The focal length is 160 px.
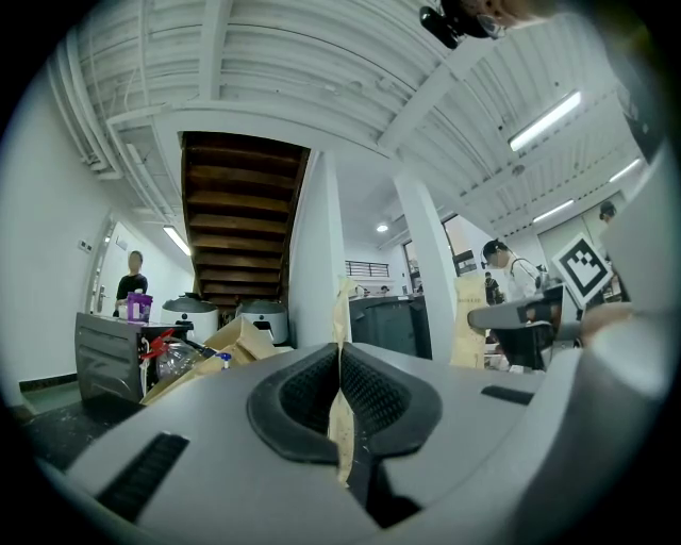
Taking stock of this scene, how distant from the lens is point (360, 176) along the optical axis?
14.643 ft

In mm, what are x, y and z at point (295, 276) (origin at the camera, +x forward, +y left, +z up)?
(2109, 591, -105)

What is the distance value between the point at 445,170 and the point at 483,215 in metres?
1.853

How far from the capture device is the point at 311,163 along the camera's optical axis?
5.639 feet

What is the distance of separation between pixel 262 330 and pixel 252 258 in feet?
3.539

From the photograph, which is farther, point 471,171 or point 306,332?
point 471,171

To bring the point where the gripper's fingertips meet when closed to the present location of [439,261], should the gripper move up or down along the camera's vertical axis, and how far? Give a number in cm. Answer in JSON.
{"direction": "up", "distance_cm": 11.1}

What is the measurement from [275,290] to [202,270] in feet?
3.618

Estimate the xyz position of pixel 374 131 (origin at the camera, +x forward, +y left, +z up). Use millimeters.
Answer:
(1345, -360, 1421)

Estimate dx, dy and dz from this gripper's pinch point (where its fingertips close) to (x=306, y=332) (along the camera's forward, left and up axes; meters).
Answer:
(1.328, 0.313, -0.554)

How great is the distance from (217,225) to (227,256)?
48.4 centimetres

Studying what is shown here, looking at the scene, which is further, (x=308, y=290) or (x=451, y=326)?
(x=308, y=290)

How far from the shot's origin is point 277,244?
198.7 cm

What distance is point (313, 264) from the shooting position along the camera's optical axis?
135.0cm

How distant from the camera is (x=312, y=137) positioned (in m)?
1.150

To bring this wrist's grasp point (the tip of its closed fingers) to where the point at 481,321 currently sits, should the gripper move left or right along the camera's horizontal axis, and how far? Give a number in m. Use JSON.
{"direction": "right", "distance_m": 0.180}

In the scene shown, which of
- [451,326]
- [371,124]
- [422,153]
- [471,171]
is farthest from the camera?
[471,171]

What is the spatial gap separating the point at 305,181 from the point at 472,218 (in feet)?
10.522

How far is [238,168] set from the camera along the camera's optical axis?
1329mm

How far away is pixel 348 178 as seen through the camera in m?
4.498

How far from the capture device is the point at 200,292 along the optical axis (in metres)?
1.895

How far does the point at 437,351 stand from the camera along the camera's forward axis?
1.094m

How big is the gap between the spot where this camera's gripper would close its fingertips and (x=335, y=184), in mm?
1327

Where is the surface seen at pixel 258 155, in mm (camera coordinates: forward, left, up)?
(1247, 773, 1073)

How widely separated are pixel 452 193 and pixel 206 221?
11.298ft

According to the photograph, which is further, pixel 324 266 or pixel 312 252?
pixel 312 252

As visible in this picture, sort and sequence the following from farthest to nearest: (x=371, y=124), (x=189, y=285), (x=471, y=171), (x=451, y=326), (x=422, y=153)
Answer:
(x=189, y=285) > (x=471, y=171) > (x=422, y=153) > (x=371, y=124) > (x=451, y=326)
